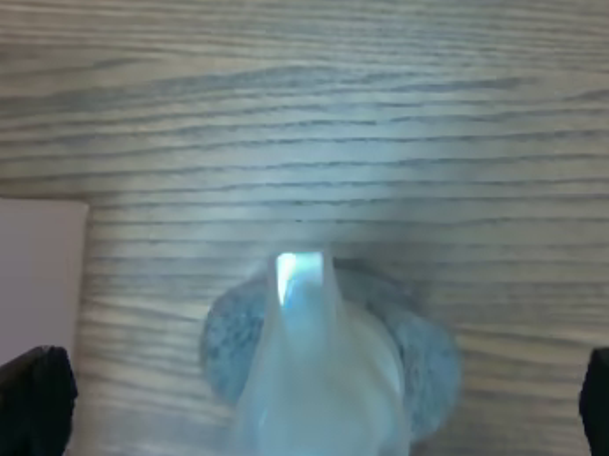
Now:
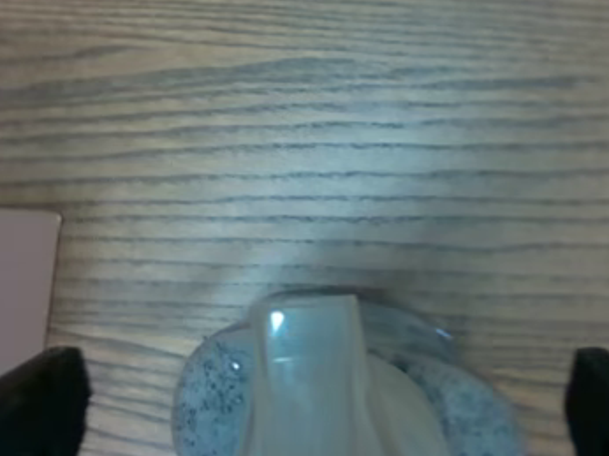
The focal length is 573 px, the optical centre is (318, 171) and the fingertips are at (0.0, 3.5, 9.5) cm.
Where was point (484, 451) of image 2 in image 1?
[430, 368]
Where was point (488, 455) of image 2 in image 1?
[433, 371]
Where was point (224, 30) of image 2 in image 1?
[223, 44]
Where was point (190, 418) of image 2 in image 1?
[214, 352]
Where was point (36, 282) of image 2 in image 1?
[67, 261]
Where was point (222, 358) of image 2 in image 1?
[238, 307]
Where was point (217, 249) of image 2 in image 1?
[221, 229]
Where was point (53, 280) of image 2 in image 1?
[84, 259]
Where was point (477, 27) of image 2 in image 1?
[437, 38]
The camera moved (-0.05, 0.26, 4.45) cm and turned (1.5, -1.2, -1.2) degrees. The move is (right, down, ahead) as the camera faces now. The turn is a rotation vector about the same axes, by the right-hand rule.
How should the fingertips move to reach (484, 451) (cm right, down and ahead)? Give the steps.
Match in image 1: (430, 368)
Lens distortion: small
Without the rotation = (430, 368) rotated by (-1.5, 1.2, 1.2) degrees = (439, 388)
Shift in y = 388 − 451 = -63 px
Pixels from centre = 388 − 171 = 217 px
Depth = (focal length × move down − pixels from centre × move ahead) ÷ shift = (573 × 0.26 − 217 × 4.45) ÷ (-63) = (148.98 − 965.65) ÷ (-63) = -816.67 ÷ (-63) = 13.0 cm
Right of the camera = (x − centre x) × depth ÷ focal length = (484 − 318) × 13.0 ÷ 573 = 3.8 cm
Down from the camera = (y − centre y) × depth ÷ focal length = (451 − 171) × 13.0 ÷ 573 = 6.4 cm
Offset = (right, down, depth) − fingertips = (3.8, 6.4, 13.0) − (0.0, 3.5, 9.5) = (3.8, 2.9, 3.5) cm
Is that point where the fingertips would close? no
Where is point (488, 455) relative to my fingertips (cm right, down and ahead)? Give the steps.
Match in image 1: (433, 371)
Lens distortion: small
Without the rotation = (433, 371) rotated by (-1.5, 1.2, 1.2) degrees = (442, 391)
Shift in y = 391 − 455 = -64 px
Pixels from centre = 391 − 171 = 220 px
Depth = (focal length × move down − pixels from centre × move ahead) ÷ shift = (573 × 0.26 − 220 × 4.45) ÷ (-64) = (148.98 − 979) ÷ (-64) = -830.02 ÷ (-64) = 13.0 cm
Right of the camera = (x − centre x) × depth ÷ focal length = (488 − 318) × 13.0 ÷ 573 = 3.9 cm
Down from the camera = (y − centre y) × depth ÷ focal length = (455 − 171) × 13.0 ÷ 573 = 6.4 cm
Offset = (right, down, depth) − fingertips = (3.9, 6.4, 13.0) − (0.0, 3.5, 9.5) = (3.9, 2.9, 3.5) cm
Is that point where the fingertips would close? no
